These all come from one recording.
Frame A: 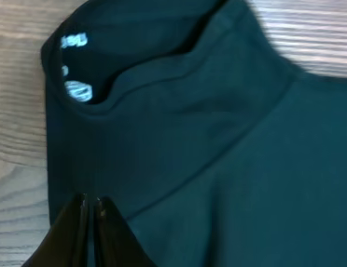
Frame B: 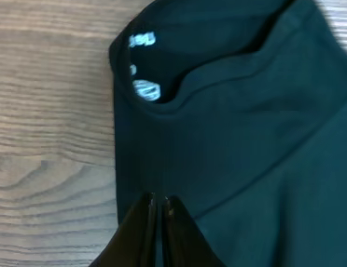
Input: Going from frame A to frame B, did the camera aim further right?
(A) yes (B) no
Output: B
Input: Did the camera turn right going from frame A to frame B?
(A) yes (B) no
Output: B
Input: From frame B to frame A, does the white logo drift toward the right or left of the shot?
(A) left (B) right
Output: A
